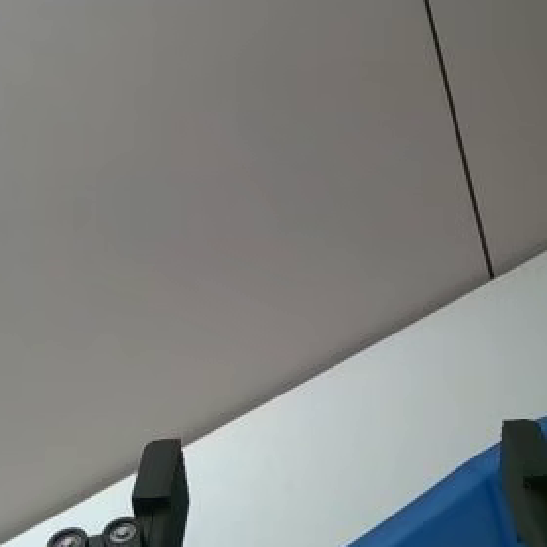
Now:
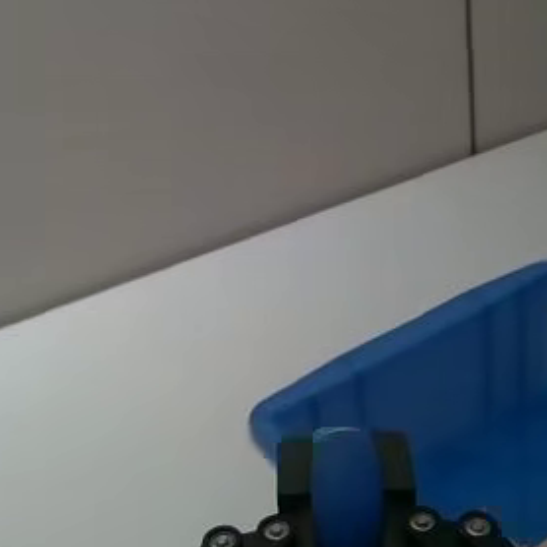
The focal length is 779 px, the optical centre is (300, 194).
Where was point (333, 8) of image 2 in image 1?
[320, 162]
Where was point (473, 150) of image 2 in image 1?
[489, 273]
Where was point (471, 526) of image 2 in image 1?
on the gripper
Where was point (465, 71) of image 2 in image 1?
[467, 198]
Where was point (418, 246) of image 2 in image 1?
[436, 393]
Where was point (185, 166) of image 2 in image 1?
[193, 339]
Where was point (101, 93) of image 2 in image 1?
[99, 282]
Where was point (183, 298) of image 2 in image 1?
[201, 479]
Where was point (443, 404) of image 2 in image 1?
out of view
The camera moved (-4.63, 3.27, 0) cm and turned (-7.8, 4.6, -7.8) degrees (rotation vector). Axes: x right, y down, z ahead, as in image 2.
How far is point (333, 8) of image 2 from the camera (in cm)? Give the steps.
In image 1: (320, 162)
Lens distortion: small
Corrected for the turn = (320, 162) rotated by (7.8, -4.6, 7.8) degrees = (269, 53)
Disparity in x = 269 - 333 = -64 px
Pixels from centre = 269 - 300 = -31 px
Depth = (focal length * move right - pixels from centre * move ahead) / disparity = (779 * (-4.63) - (-31) * 0) / (-64) = (-3606.77 - 0) / (-64) = -3606.77 / (-64) = 56.4 cm
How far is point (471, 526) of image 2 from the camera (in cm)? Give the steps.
In image 1: it moves with the camera, so can't triangulate
Depth ≈ 14.4 cm
